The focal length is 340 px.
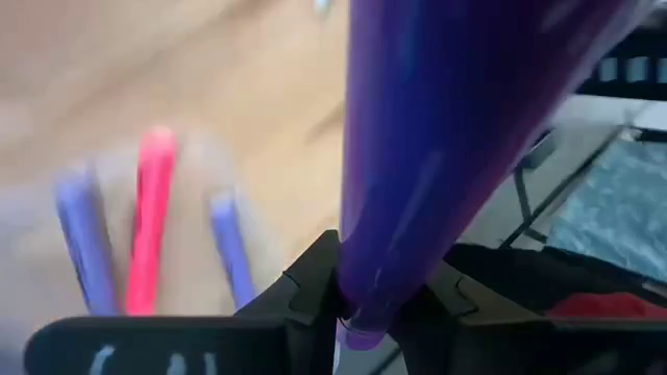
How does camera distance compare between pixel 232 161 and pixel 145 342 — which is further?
pixel 232 161

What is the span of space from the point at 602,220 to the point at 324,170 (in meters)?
2.443

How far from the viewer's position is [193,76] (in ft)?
0.700

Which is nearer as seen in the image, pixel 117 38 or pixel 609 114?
pixel 117 38

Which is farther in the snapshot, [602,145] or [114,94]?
[602,145]

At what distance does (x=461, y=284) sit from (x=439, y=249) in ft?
0.052

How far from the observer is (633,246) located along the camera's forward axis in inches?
76.11

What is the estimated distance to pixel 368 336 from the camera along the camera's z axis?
9.4cm

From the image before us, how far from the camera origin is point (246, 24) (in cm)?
21.7

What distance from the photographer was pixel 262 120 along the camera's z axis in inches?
9.57

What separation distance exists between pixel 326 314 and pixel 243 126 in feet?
0.650

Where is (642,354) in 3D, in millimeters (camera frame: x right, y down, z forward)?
(33, 18, 36)

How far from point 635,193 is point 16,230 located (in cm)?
272.8

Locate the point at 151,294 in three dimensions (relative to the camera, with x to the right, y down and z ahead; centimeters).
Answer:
(-13.0, 7.3, 23.6)

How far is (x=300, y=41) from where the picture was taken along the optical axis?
23.7cm

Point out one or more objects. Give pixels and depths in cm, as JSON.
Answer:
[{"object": "purple marker", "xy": [448, 156], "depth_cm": 4.3}]

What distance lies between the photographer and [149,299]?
23.6cm

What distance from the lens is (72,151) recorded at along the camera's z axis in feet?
0.644
